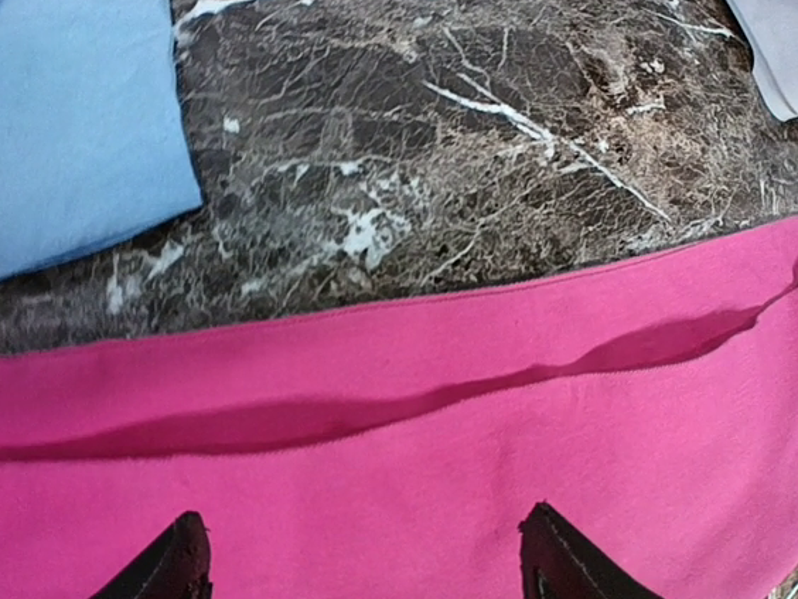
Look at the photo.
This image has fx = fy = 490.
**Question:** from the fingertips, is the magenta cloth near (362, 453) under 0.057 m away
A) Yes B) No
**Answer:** B

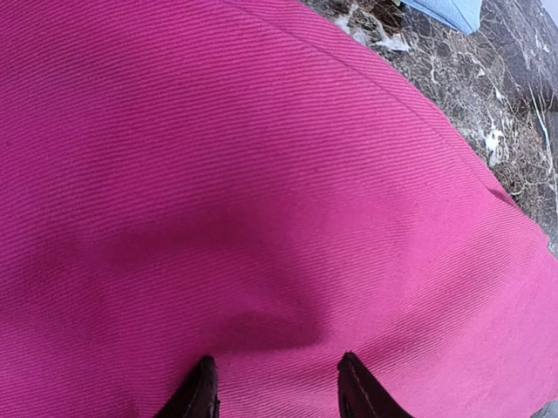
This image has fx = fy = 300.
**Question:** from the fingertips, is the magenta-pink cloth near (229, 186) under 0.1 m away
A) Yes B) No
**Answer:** A

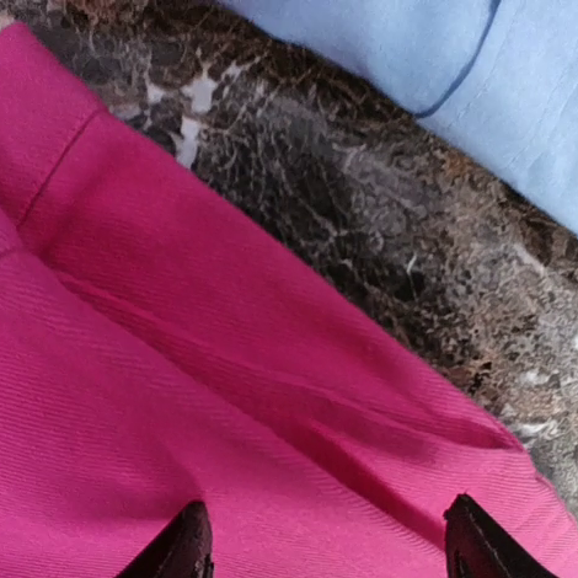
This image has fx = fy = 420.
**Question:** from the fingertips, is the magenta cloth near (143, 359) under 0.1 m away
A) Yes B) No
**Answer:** A

